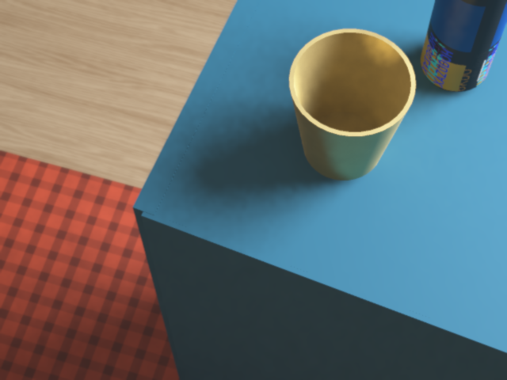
Need the closer of the point at (203, 32) and the cup at (349, 100) to the camera. Reply in plain English. -> When the point at (203, 32) and the cup at (349, 100) are compared by distance to the camera, the closer is the cup at (349, 100).
Need the closer of the point at (378, 136) and the point at (230, 19) to the camera. Reply in plain English. -> When the point at (378, 136) and the point at (230, 19) are compared by distance to the camera, the closer is the point at (378, 136).
Need the closer of the point at (135, 290) and the point at (274, 47) to the camera. Reply in plain English. -> When the point at (135, 290) and the point at (274, 47) are compared by distance to the camera, the closer is the point at (274, 47).
Need the closer of the point at (482, 329) and the point at (104, 61) to the camera. Reply in plain English. -> When the point at (482, 329) and the point at (104, 61) are compared by distance to the camera, the closer is the point at (482, 329).
